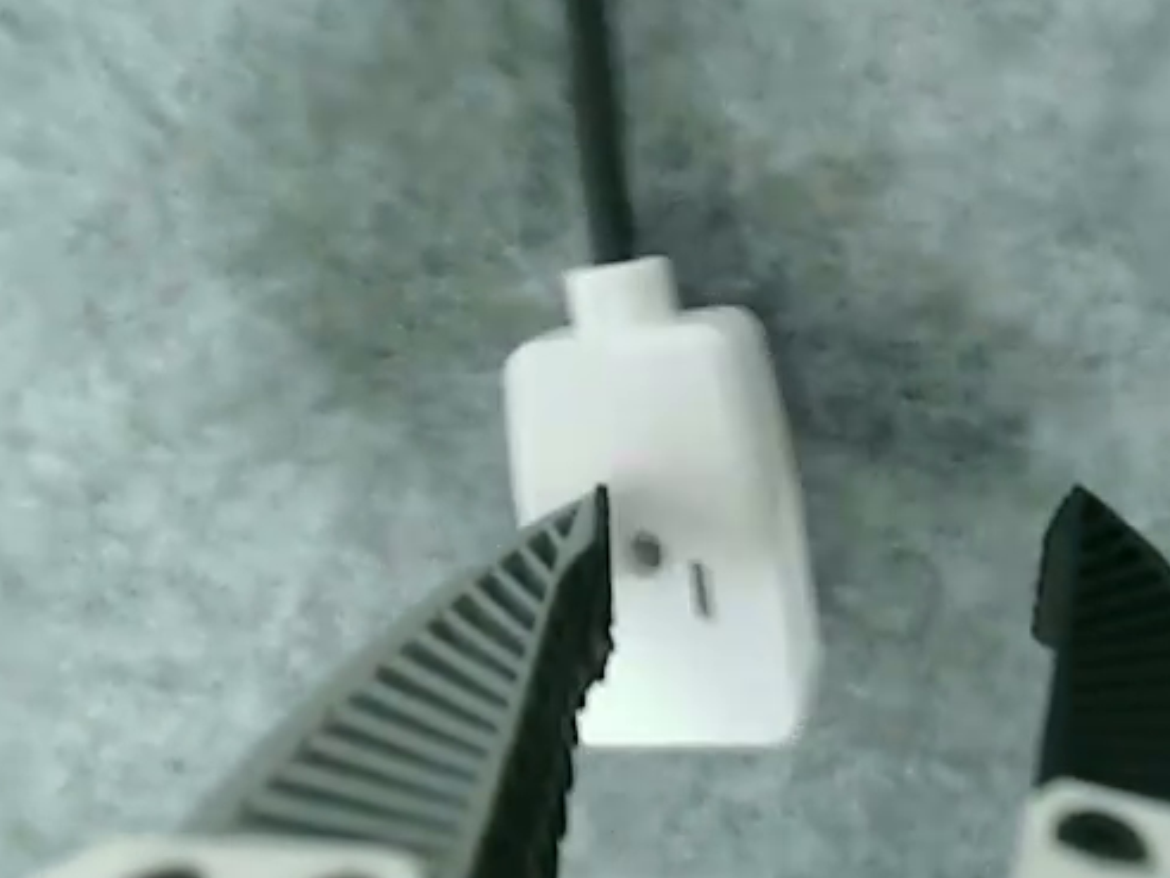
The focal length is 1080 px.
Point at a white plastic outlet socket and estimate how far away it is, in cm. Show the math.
Position in the image: (648, 400)
Edges: (619, 265), (699, 746)
Size in the image = √((699 - 619)² + (746 - 265)²) = 488 px
Real size ≈ 6.5 cm
Distance = focal length × real size / size in the image = 1080 × 6.5 / 488 = 14.4 cm
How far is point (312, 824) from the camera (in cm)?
7.9
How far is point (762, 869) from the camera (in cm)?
17.2
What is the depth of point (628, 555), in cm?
14.2
